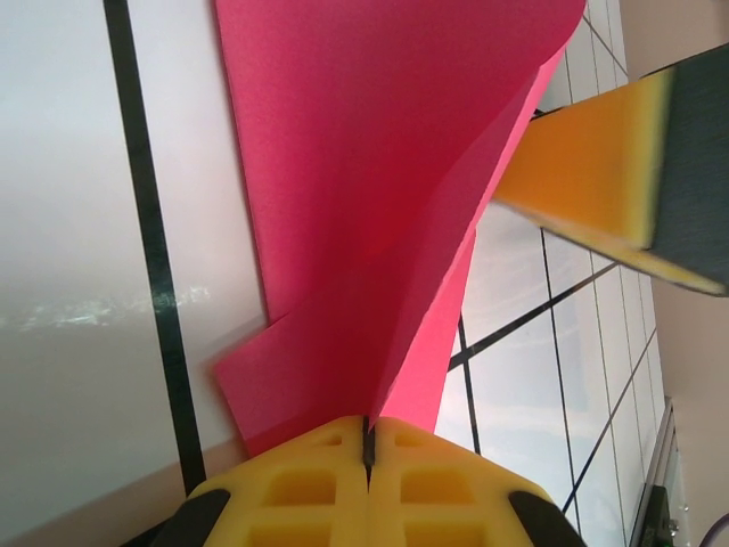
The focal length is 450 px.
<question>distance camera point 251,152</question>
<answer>3.5 inches.</answer>
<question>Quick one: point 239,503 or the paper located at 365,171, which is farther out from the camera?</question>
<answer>The paper located at 365,171.</answer>
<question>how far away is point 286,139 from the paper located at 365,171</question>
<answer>0.7 inches.</answer>
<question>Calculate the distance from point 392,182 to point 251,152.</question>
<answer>1.2 inches.</answer>
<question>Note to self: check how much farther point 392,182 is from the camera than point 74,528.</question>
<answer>1.4 inches.</answer>
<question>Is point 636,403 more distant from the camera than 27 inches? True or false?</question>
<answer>False.</answer>
